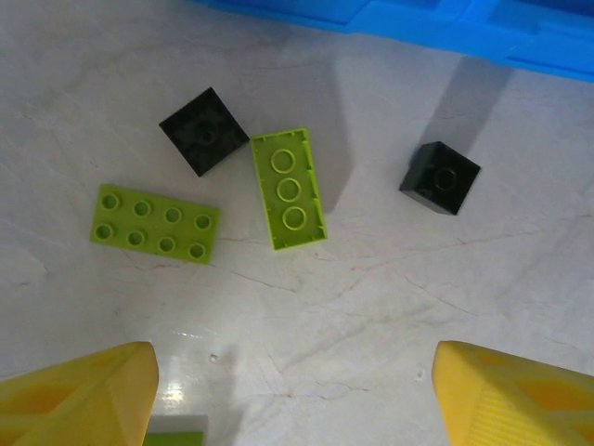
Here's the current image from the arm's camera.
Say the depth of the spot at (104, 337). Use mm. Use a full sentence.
From where the picture was taken, the spot at (104, 337) is about 205 mm away.
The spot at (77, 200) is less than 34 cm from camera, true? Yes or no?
Yes.
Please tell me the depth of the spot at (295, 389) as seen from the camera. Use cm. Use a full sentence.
The spot at (295, 389) appears at a camera distance of 22.8 cm.
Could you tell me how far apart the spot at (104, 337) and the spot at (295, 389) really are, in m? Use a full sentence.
The distance of the spot at (104, 337) from the spot at (295, 389) is about 0.118 m.
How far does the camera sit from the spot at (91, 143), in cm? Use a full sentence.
Looking through the camera, the spot at (91, 143) is about 19.3 cm away.
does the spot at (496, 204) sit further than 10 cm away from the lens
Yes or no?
Yes.
